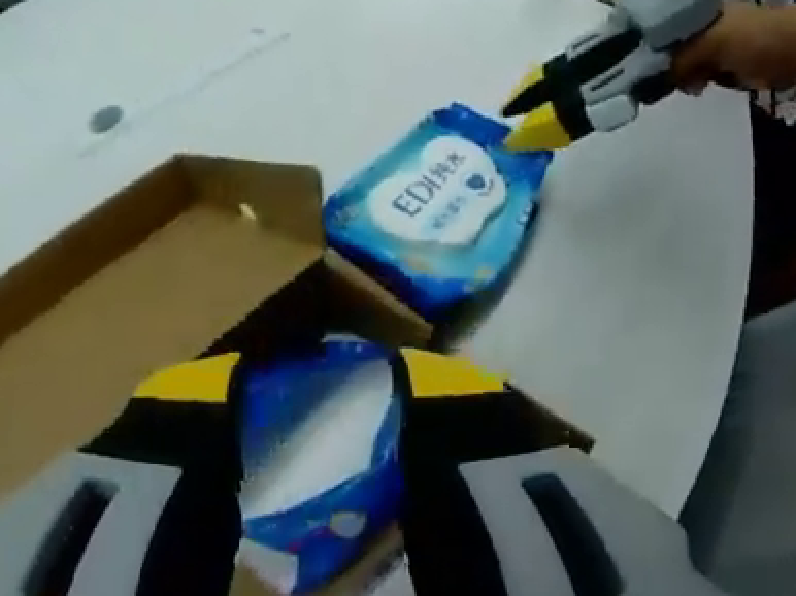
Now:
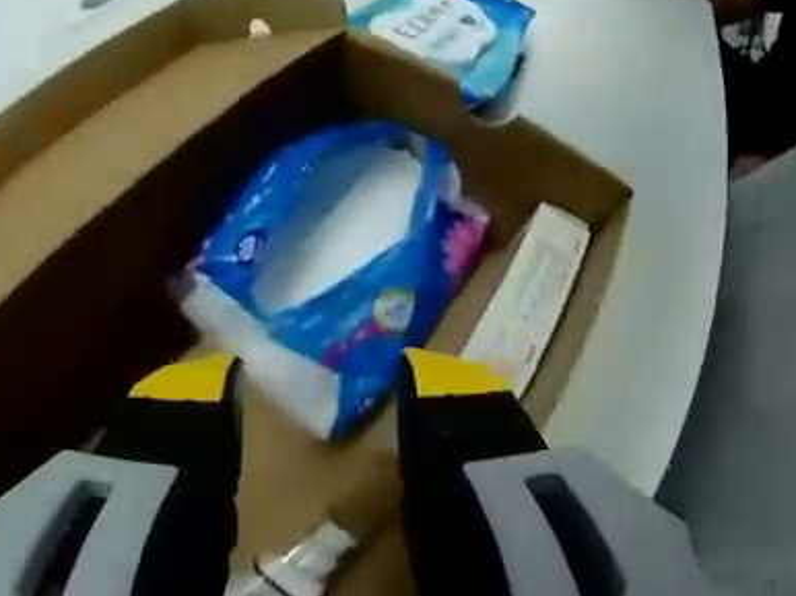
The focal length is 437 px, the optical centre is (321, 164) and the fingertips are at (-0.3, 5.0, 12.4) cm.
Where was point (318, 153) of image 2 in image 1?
[291, 383]
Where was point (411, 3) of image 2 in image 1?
[417, 160]
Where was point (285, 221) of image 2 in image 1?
[260, 439]
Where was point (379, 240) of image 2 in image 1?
[341, 471]
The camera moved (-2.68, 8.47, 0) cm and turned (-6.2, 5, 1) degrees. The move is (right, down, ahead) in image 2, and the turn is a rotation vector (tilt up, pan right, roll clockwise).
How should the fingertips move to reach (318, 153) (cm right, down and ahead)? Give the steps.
In image 1: (291, 383)
Lens distortion: too large to triangulate
Estimated depth ≈ 19.1 cm
Right of the camera = (x − centre x) × depth / focal length = (318 − 321) × 19.1 / 437 = -0.1 cm
Down from the camera = (y − centre y) × depth / focal length = (153 − 164) × 19.1 / 437 = -0.5 cm
From the fingertips = (right, down, depth) − fingertips = (-0.1, -0.5, 19.1) − (-0.3, 5.0, 12.4) = (0.2, -5.5, 6.7) cm
Would the fingertips close on that exact spot? no
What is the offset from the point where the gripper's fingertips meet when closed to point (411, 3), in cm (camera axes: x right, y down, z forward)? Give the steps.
In image 1: (417, 160)
Lens distortion: too large to triangulate
Estimated depth ≈ 31.1 cm
Right of the camera ≈ 6.8 cm
Down from the camera ≈ -12.2 cm
From the fingertips = (right, down, depth) − fingertips = (6.8, -12.2, 31.1) − (-0.3, 5.0, 12.4) = (7.1, -17.2, 18.7) cm
Would the fingertips close on that exact spot? no
